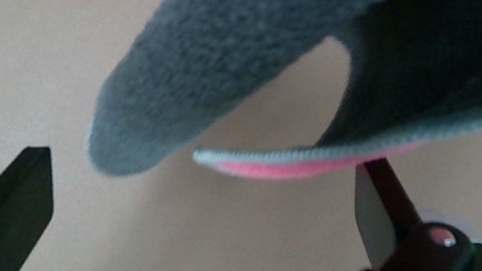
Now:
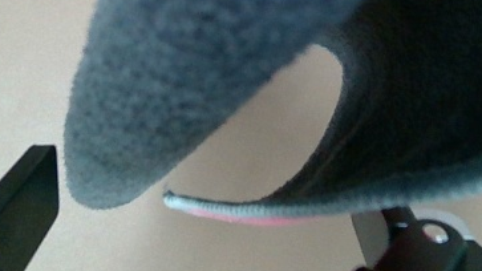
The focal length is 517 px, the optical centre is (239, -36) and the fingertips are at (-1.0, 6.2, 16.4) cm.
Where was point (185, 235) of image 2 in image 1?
[182, 205]
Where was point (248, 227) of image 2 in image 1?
[263, 184]
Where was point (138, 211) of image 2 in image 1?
[152, 177]
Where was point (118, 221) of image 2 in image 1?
[124, 189]
